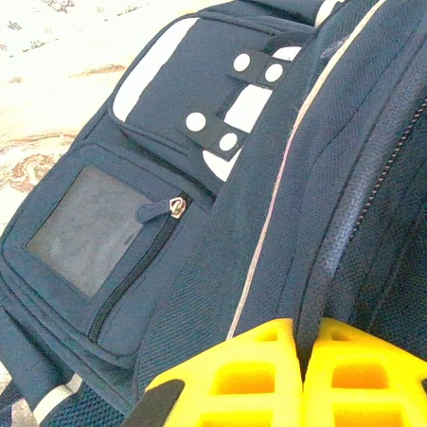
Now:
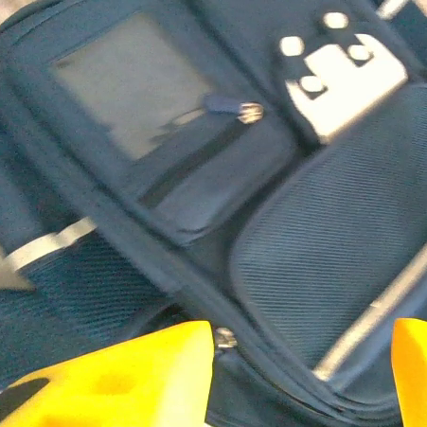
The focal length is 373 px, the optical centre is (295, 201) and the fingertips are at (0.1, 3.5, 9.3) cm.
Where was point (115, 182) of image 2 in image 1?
[73, 326]
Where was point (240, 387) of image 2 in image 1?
out of view
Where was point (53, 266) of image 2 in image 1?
[65, 412]
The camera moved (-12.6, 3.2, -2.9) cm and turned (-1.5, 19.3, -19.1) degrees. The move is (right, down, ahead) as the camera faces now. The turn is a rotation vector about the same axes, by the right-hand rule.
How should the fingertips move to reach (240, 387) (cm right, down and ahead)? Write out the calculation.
In image 1: out of view, so can't triangulate
Estimated depth ≈ 23.2 cm
Right of the camera ≈ -3.5 cm
Down from the camera ≈ 11.7 cm
From the fingertips = (right, down, depth) - fingertips = (-3.5, 11.7, 23.2) - (0.1, 3.5, 9.3) = (-3.6, 8.2, 13.9) cm
Is that point where the fingertips would close? no
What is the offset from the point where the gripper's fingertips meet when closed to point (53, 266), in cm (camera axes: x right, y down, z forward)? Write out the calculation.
In image 1: (65, 412)
Lens distortion: small
With the camera's turn undone = (65, 412) rotated by (1.5, -19.3, 19.1) degrees = (-247, 334)
Disparity in x = -247 - 53 = -300 px
Pixels from centre = -247 - 295 = -542 px
Depth = (focal length · move right - pixels from centre · move ahead) / disparity = (373 · (-12.6) - (-542) · (-2.9)) / (-300) = (-4699.8 - 1571.8) / (-300) = -6271.6 / (-300) = 20.9 cm
Right of the camera ≈ -13.7 cm
Down from the camera ≈ 3.7 cm
From the fingertips = (right, down, depth) - fingertips = (-13.7, 3.7, 20.9) - (0.1, 3.5, 9.3) = (-13.8, 0.2, 11.6) cm
Is that point where the fingertips would close? no
